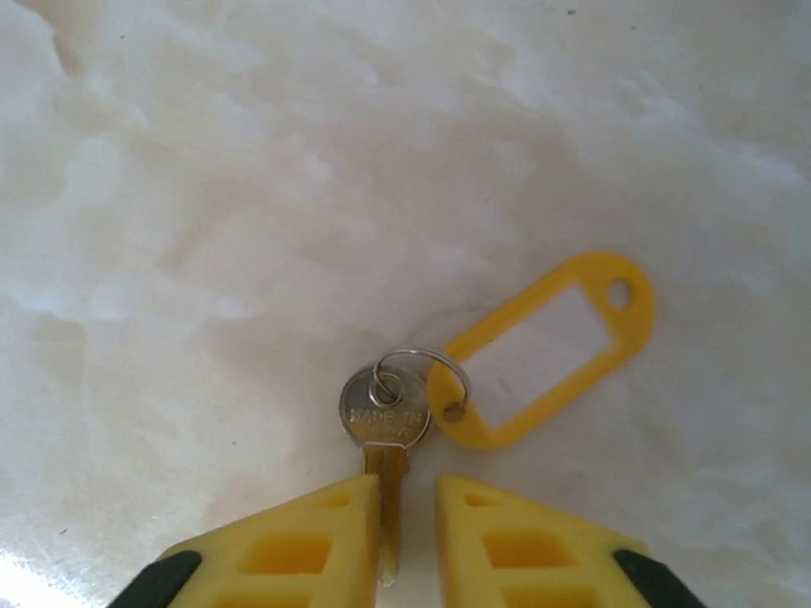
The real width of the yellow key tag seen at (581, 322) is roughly 2.3 centimetres.
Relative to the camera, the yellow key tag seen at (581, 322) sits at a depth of 9.7 centimetres.
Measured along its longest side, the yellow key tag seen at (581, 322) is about 5.0 centimetres.
